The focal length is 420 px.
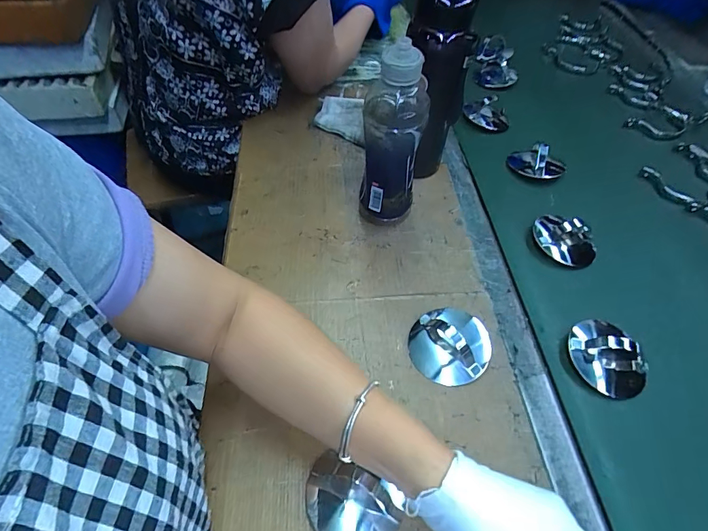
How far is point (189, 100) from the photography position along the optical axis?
0.68 m

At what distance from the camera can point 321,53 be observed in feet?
2.49

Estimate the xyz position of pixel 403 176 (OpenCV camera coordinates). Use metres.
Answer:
(0.060, -0.107, 0.507)

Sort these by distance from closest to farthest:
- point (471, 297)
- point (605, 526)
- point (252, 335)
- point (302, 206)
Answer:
point (252, 335) < point (605, 526) < point (471, 297) < point (302, 206)

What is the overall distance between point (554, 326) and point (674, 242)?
0.802ft

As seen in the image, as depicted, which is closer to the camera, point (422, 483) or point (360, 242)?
point (422, 483)

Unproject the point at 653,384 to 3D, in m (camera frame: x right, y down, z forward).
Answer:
(0.310, 0.124, 0.436)

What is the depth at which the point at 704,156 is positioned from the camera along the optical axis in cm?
69.2

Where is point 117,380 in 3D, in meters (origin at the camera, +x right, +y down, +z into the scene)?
(-0.113, 0.055, 0.200)

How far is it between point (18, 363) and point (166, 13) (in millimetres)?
583

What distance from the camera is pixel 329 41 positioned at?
28.30 inches

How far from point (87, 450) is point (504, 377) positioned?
37.3cm

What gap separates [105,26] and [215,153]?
759mm

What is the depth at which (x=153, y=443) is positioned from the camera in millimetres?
205

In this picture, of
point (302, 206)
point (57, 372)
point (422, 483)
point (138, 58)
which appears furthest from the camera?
point (138, 58)

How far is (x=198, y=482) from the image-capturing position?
23.8 cm

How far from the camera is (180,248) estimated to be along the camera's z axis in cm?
29.9

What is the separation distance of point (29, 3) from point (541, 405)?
1308mm

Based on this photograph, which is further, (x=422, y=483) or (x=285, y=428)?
(x=285, y=428)

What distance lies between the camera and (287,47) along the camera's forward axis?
2.567ft

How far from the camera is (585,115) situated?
29.67 inches

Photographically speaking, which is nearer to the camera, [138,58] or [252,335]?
[252,335]

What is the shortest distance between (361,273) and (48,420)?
0.37 meters
